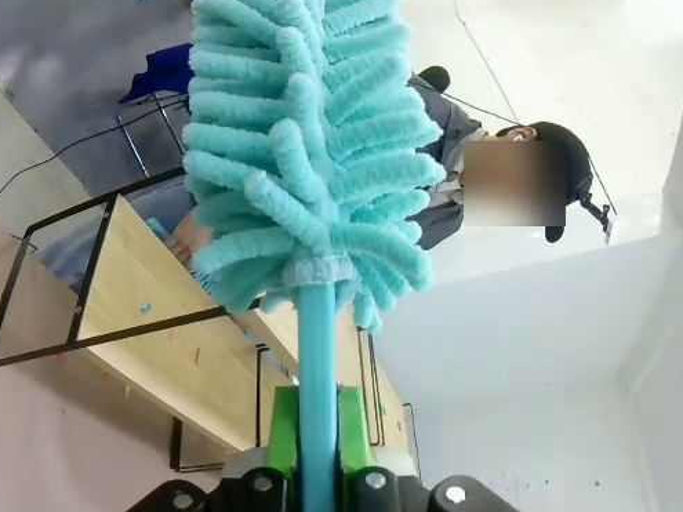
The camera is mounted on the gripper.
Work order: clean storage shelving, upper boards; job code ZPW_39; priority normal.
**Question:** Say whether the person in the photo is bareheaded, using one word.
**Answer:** No

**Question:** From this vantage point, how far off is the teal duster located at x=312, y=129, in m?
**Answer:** The depth is 0.12 m.

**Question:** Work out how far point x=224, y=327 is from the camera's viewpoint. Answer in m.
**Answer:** Roughly 0.75 m from the viewpoint.

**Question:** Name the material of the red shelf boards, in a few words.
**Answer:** The boards are light wood-coloured, not red.

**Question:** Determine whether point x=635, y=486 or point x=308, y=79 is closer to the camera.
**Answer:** It's point x=308, y=79.

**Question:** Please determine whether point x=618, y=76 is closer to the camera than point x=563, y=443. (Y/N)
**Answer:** Y

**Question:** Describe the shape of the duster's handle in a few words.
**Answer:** Long, straight and thin

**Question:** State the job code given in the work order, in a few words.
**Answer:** ZPW_39

